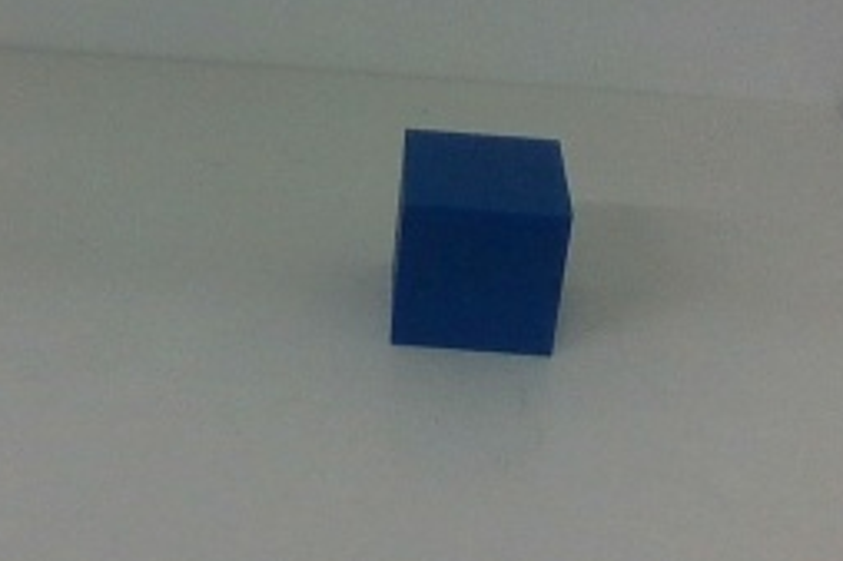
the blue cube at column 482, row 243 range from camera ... 441 mm
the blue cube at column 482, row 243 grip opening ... 51 mm
